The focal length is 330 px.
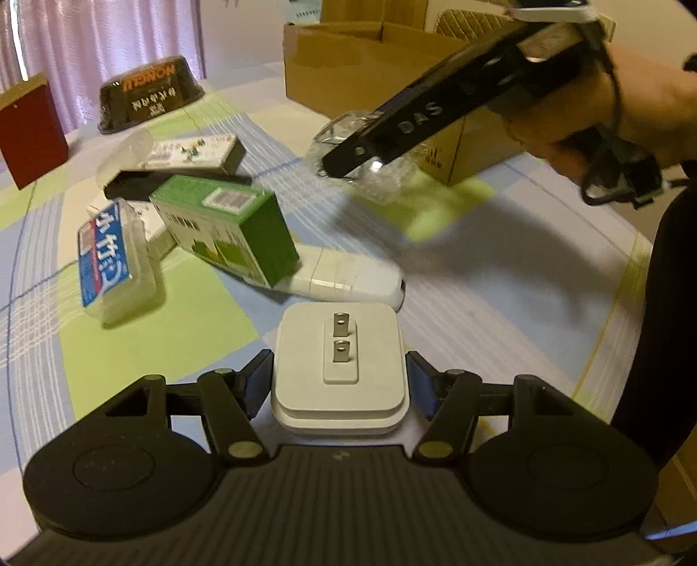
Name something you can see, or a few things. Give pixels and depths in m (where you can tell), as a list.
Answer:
- cardboard box (362, 65): 0.318 m
- white square plug adapter (340, 362): 0.131 m
- green carton (231, 227): 0.168 m
- blue-labelled clear pack (109, 257)
- packet (379, 174): 0.203 m

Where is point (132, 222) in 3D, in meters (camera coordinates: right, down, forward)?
(-0.159, -0.042, 0.209)

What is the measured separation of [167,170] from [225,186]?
0.405 feet

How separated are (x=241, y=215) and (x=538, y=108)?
16.4 cm

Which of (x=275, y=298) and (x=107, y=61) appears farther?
(x=107, y=61)

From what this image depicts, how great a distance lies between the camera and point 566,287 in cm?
23.9

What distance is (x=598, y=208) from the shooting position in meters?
0.329

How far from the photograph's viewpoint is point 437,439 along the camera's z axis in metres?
0.063

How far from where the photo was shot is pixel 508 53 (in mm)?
99

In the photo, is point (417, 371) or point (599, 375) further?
point (599, 375)

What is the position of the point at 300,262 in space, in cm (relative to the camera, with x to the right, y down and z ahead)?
(-2.8, -1.1, 22.3)

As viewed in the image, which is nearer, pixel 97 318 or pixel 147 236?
pixel 97 318

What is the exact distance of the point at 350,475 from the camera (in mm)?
54

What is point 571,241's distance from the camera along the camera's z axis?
11.00 inches

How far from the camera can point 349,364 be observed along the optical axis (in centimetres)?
13.1

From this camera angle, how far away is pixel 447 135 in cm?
28.5

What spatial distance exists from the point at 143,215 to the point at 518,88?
0.285 m

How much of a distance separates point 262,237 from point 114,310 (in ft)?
0.404
